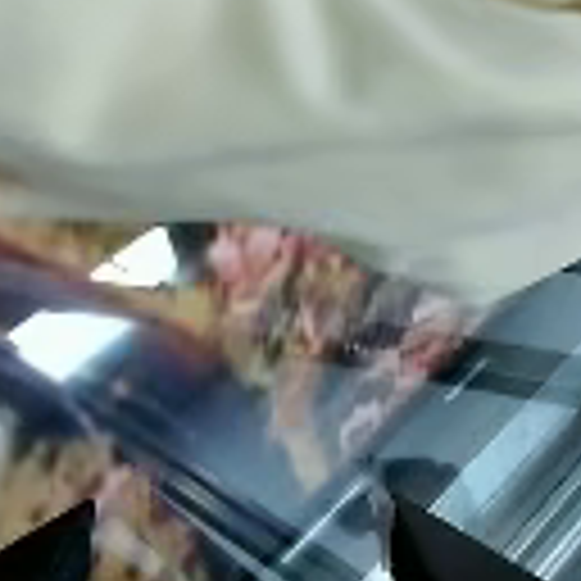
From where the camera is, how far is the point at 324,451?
15.04 inches

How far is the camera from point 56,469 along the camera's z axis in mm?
288

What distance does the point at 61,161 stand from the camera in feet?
0.751

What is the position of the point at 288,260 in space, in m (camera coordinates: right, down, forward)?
(-0.001, -0.009, 0.325)

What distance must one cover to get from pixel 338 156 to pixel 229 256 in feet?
0.136

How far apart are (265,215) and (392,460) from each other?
157 millimetres

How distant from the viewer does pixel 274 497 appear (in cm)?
36.9

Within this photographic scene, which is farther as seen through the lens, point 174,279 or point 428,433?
point 428,433

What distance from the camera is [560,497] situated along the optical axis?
0.535 metres

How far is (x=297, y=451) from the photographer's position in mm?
369

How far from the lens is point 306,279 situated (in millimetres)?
335

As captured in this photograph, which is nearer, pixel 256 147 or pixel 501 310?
pixel 256 147

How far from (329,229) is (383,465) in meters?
0.133

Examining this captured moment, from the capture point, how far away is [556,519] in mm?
535

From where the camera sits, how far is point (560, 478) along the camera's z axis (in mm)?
534

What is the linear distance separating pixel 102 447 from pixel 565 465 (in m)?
0.302

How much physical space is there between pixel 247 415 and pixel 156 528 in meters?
0.045

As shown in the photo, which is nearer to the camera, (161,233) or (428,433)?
(161,233)

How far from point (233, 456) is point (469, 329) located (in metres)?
0.124

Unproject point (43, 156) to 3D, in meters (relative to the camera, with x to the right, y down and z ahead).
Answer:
(-0.051, -0.028, 0.226)

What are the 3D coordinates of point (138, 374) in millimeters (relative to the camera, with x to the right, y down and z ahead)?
(-42, 23, 297)
